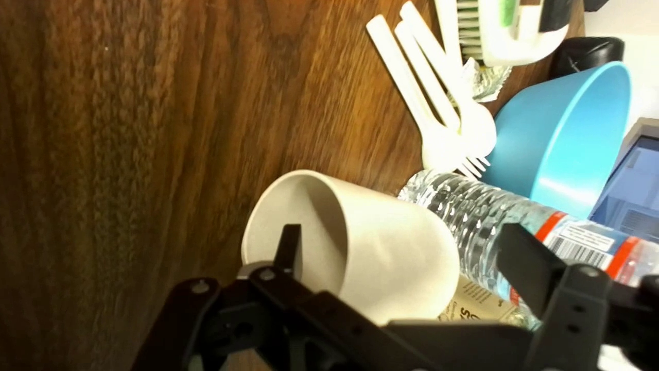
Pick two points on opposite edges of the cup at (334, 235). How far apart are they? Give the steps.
Actual span ≈ 11.2 cm
Endpoints: (258, 201), (454, 290)
Span in the image = √((454 - 258)² + (290 - 201)²) = 215 px
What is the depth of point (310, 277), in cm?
21.0
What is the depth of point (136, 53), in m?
0.150
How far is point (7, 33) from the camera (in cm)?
12.5
